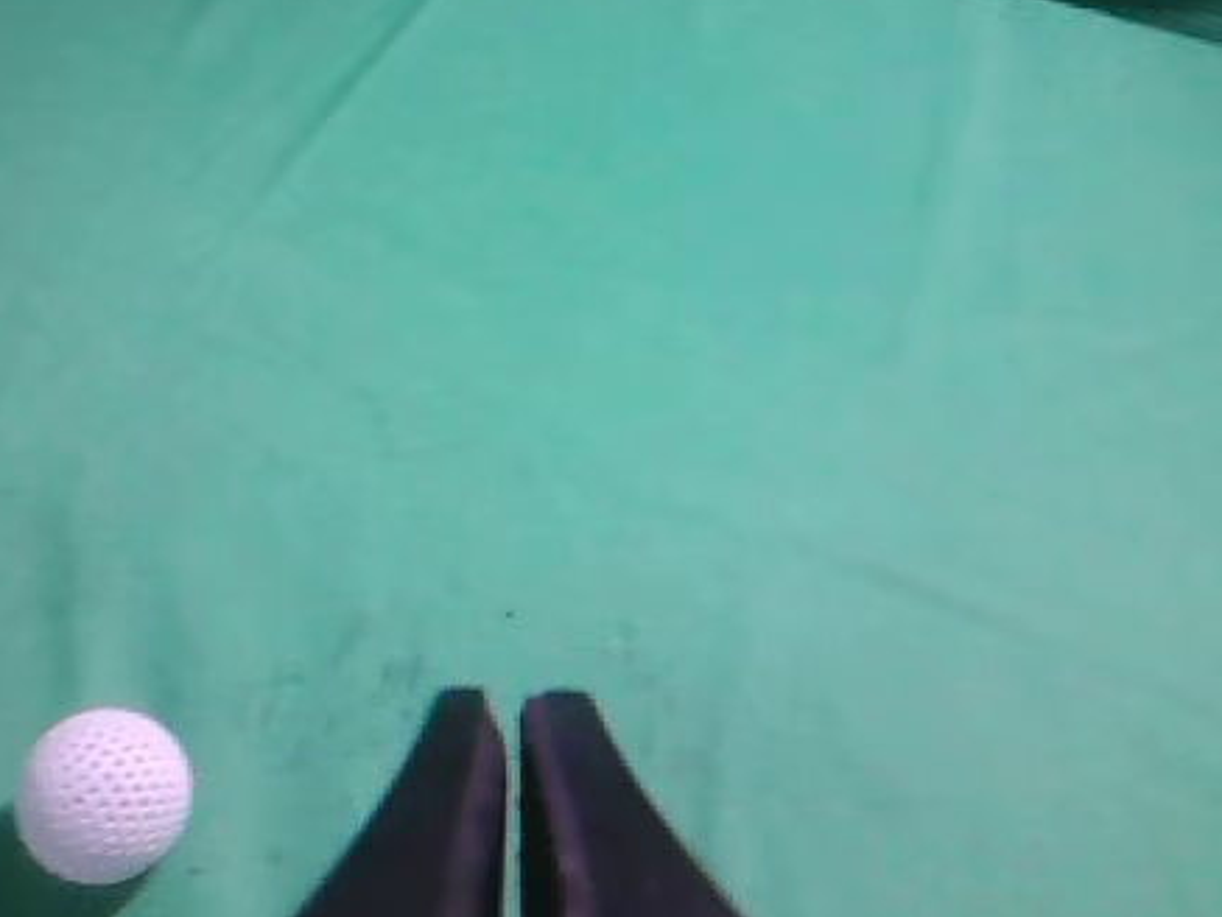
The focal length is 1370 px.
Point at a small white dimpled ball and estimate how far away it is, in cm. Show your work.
Pixel: (104, 781)
Endpoints: (43, 736), (161, 855)
Size in pixels = √((161 − 43)² + (855 − 736)²) = 168 px
Actual size ≈ 3.8 cm
Depth = focal length × actual size / size in pixels = 1370 × 3.8 / 168 = 31.0 cm
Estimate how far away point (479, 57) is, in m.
0.569
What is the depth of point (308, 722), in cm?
36.1
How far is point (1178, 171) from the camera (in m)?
0.545
